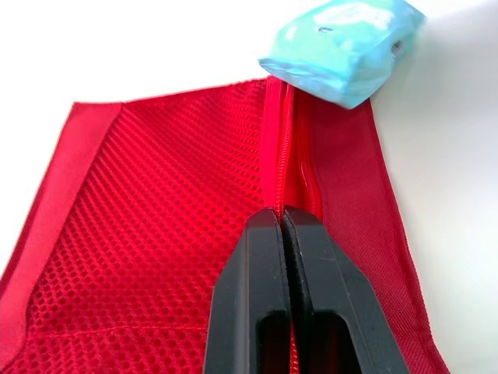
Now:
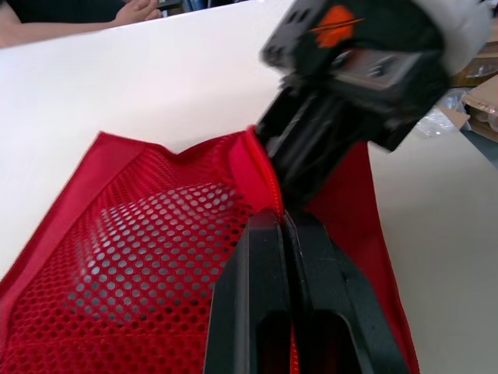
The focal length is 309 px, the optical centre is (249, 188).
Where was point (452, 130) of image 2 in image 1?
out of view
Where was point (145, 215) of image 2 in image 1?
moved
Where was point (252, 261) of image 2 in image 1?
on the gripper
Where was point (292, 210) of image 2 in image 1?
on the gripper
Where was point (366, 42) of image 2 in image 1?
out of view
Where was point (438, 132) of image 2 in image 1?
out of view
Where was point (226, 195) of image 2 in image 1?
moved
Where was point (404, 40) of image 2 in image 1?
out of view
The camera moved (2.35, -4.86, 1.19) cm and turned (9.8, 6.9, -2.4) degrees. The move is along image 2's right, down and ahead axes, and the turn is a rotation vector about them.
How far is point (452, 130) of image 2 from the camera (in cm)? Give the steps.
In image 1: out of view, so can't triangulate
Estimated depth ≈ 20.0 cm
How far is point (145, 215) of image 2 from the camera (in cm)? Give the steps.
In image 1: it moved, so can't triangulate
Estimated depth ≈ 14.0 cm
